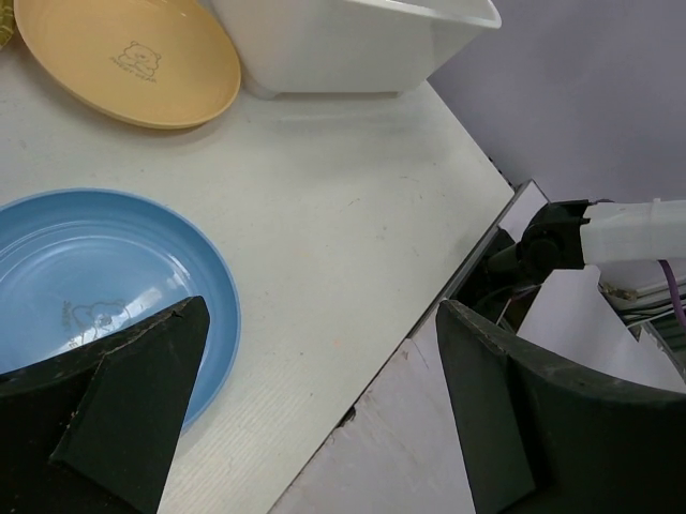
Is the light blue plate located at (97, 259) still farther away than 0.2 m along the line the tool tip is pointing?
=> No
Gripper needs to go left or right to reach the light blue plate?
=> Left
